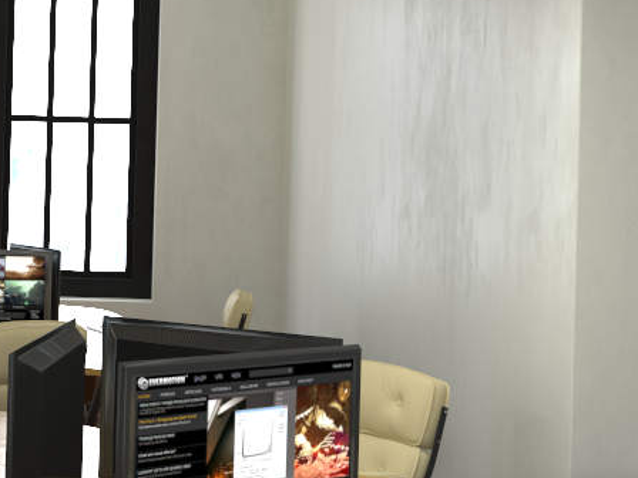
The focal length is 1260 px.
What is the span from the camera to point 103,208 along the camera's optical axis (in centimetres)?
1909

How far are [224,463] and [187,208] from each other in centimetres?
847

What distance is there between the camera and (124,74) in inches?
753

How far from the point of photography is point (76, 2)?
737 inches

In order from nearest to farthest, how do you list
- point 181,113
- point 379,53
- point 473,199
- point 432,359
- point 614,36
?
point 614,36 → point 473,199 → point 432,359 → point 379,53 → point 181,113

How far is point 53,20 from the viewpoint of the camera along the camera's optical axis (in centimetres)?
1149

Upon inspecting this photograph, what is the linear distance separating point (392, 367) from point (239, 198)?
6586 millimetres

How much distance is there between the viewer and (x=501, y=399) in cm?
564

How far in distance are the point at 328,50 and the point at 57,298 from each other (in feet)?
10.4

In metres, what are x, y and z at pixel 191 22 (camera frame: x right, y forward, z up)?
(-1.16, 11.43, 1.99)

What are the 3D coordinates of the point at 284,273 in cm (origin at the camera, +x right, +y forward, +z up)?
(-33, 1144, -31)

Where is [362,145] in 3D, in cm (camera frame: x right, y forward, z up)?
(27, 840, 62)

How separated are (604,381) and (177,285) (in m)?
7.00

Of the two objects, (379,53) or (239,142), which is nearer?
(379,53)

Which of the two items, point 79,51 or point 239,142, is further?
point 79,51

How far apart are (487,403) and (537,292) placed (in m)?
0.79

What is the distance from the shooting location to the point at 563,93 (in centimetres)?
499

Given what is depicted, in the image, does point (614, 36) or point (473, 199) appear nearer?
point (614, 36)

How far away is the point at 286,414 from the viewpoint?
10.7 feet

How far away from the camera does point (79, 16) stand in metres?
18.8

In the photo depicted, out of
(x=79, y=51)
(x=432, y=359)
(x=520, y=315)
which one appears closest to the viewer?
(x=520, y=315)

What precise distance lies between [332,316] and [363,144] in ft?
4.92

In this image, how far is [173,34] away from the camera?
11.4 meters
